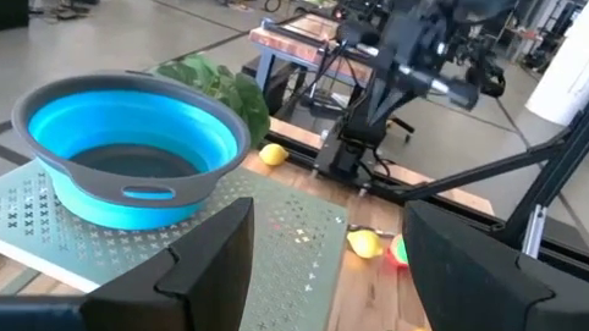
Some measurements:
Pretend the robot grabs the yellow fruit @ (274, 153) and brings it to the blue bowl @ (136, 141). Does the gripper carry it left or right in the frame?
left
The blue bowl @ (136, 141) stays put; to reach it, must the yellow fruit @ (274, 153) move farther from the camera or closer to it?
closer
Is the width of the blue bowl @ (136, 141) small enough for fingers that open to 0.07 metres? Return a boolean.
false
